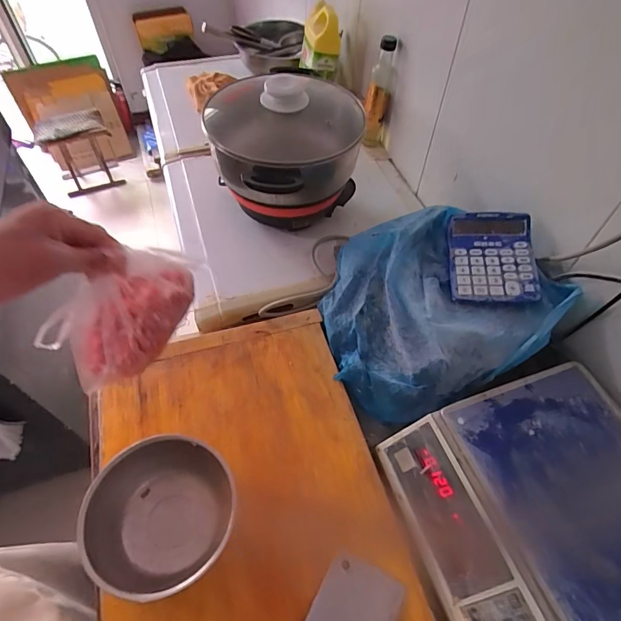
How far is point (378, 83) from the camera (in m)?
0.924
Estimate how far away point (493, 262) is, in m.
0.594
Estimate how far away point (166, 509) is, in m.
0.448
